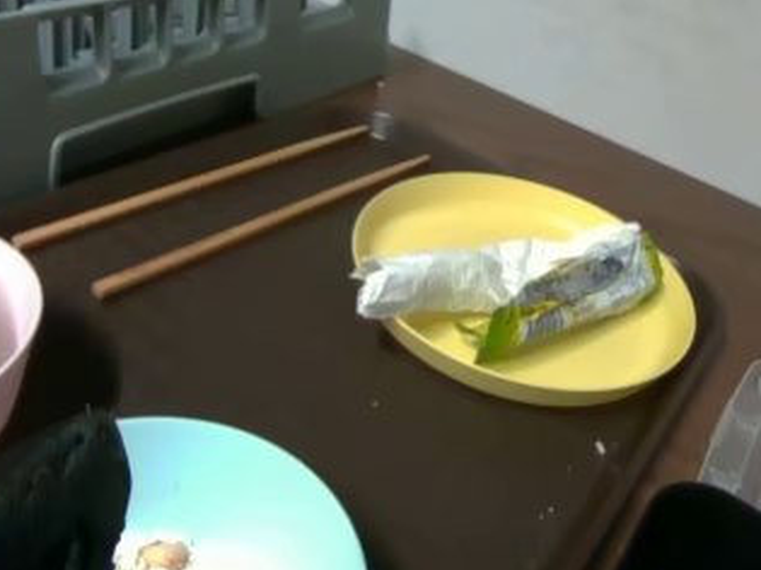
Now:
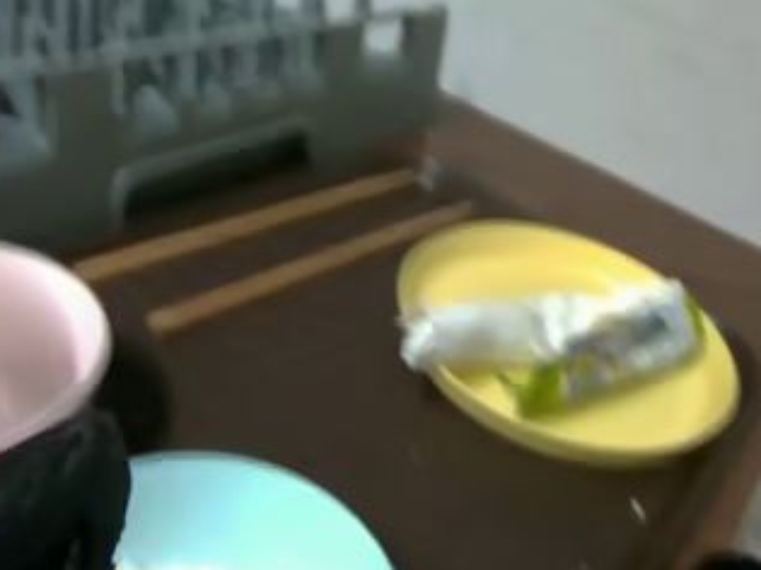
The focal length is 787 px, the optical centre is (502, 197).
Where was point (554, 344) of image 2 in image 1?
[512, 290]
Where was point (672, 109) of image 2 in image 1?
[625, 53]
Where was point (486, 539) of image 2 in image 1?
[449, 485]
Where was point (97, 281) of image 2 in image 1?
[31, 247]
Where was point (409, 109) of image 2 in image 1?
[359, 62]
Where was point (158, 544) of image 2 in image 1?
hidden
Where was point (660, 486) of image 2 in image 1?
[623, 424]
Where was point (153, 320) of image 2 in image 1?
[97, 286]
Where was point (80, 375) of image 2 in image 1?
[19, 343]
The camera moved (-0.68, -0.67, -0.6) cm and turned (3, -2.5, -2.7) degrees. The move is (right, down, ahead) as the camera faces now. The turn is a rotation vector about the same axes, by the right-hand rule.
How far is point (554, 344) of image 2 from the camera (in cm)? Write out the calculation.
In image 1: (512, 290)
Lens distortion: small
Without the rotation = (512, 290) rotated by (-3, 2.5, 2.7) degrees = (541, 333)
Shift in x = 541 − 554 = -13 px
Pixels from centre = 541 − 502 = 39 px
Depth = (focal length × move right − pixels from centre × move ahead) ÷ shift = (787 × (-0.68) − 39 × (-0.6)) ÷ (-13) = (-535.16 − (-23.4)) ÷ (-13) = -511.76 ÷ (-13) = 39.4 cm
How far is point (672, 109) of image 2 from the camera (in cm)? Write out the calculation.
In image 1: (625, 53)
Lens distortion: small
Without the rotation = (625, 53) rotated by (-3, 2.5, 2.7) degrees = (665, 101)
Shift in y = 101 − 109 = -8 px, too small to triangulate
Depth ≈ 62.8 cm
